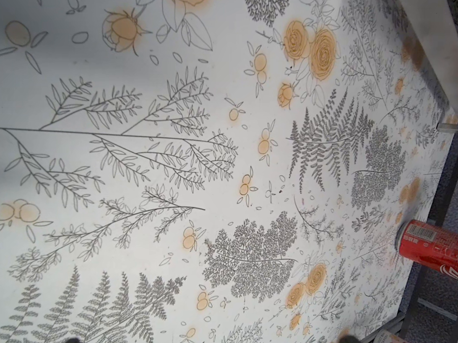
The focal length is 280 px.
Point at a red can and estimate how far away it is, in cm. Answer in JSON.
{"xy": [447, 251], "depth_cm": 43.6}
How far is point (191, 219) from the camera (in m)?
0.207
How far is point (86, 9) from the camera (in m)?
0.136
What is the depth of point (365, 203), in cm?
38.3
